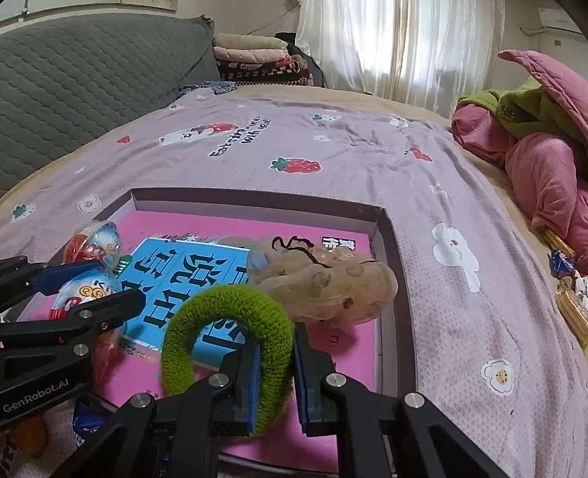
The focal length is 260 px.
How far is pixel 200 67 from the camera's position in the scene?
4.093ft

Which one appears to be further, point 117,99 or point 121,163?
point 117,99

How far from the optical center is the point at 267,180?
0.346m

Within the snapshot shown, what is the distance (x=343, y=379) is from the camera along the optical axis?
72 millimetres

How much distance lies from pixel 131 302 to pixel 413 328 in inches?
6.51

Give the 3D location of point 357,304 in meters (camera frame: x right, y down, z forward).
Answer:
(0.034, 0.034, 0.131)

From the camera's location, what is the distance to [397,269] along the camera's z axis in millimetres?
178

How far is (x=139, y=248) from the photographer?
0.740 ft

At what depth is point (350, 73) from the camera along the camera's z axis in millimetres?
2118

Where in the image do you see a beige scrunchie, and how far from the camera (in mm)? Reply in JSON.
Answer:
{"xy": [322, 286], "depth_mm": 130}

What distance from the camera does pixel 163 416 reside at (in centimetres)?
5.5

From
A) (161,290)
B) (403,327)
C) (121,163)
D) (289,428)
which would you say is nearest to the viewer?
(289,428)

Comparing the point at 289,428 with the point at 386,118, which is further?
the point at 386,118

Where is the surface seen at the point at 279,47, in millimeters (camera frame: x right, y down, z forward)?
(-74, -1384, 1457)

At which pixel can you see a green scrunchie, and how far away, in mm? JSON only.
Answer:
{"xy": [227, 336], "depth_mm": 154}

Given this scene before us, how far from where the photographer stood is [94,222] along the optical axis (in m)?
0.177

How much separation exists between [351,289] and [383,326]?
5.3cm

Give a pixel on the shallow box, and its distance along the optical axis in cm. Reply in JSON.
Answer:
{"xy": [385, 241], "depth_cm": 22.2}

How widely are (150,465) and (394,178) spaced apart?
0.418m

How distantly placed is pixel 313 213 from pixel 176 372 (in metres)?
0.195
